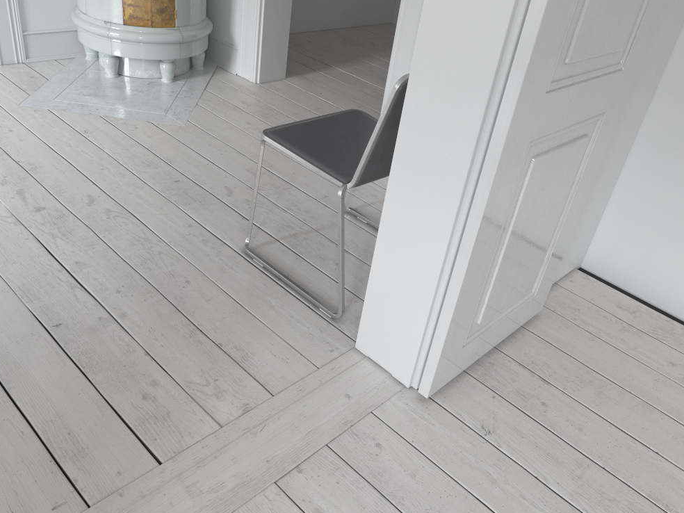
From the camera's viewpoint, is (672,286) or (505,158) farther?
(672,286)

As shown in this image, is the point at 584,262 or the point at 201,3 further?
the point at 201,3

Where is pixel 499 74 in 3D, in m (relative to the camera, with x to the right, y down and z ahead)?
(0.33, -0.38, 1.28)

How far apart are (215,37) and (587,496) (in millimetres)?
3366

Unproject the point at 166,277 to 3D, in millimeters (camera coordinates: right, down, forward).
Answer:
(-581, 70, 2045)

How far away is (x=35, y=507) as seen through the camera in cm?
133

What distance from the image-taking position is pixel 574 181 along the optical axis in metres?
1.76

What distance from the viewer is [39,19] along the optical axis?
3462mm

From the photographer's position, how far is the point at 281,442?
155 centimetres

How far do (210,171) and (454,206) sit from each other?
5.06 ft

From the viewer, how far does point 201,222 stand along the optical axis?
7.74 feet

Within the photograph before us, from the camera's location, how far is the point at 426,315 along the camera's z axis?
163 cm

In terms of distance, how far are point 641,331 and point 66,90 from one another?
296 centimetres

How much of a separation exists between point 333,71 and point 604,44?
291 cm

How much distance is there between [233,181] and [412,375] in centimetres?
132

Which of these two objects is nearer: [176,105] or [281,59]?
[176,105]

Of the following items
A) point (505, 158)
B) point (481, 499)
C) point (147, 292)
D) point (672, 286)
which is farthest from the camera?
point (672, 286)

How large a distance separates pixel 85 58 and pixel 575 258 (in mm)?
3001

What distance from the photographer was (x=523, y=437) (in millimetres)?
1681

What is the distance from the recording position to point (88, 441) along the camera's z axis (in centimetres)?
148

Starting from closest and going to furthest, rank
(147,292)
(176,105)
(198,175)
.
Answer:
(147,292) → (198,175) → (176,105)

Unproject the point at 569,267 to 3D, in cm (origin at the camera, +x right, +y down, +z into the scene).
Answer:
(89, 4, 240)

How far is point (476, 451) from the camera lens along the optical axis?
1.62 meters
